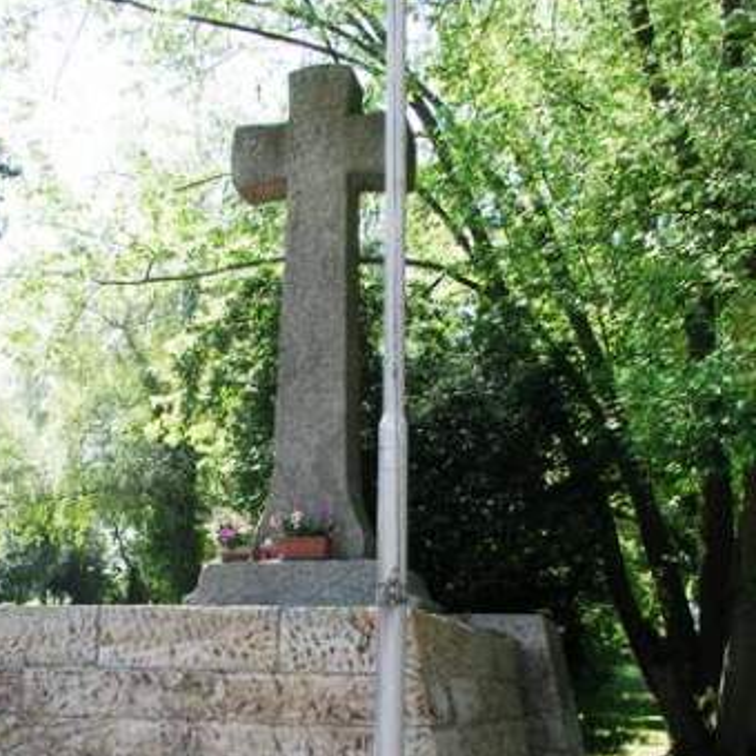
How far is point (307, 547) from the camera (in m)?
6.91
